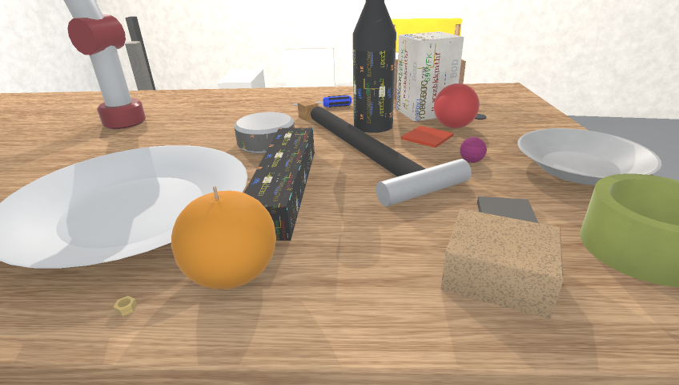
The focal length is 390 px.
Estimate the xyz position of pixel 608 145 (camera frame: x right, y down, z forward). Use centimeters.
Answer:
(34.2, -6.0, 49.9)

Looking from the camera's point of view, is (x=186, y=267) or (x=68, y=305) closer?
(x=186, y=267)

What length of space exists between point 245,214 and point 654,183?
1.166 ft

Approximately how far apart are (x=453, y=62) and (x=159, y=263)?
506 millimetres

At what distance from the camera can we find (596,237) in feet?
1.085

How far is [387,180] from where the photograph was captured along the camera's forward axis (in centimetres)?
40.9

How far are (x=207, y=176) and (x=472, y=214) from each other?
305 mm

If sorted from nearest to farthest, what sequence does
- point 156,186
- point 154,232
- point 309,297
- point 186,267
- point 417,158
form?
point 186,267
point 309,297
point 154,232
point 156,186
point 417,158

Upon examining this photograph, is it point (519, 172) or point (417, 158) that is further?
point (417, 158)

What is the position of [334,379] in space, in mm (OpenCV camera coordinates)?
(-3, 120, 251)

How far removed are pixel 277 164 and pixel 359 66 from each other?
0.225 m

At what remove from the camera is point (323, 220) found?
39.4cm

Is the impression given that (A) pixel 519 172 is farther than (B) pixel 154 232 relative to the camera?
Yes

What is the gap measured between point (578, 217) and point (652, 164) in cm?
13.5

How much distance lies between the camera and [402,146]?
1.819 feet

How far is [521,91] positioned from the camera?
0.775m

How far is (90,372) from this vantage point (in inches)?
10.12

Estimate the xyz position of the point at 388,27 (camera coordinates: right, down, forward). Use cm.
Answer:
(6.8, -22.6, 54.0)

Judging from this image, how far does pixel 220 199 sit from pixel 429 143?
0.344m

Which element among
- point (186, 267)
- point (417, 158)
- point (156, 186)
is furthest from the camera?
point (417, 158)

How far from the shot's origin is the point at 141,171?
1.603ft

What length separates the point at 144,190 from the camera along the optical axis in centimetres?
45.4

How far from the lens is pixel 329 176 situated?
48.1 cm
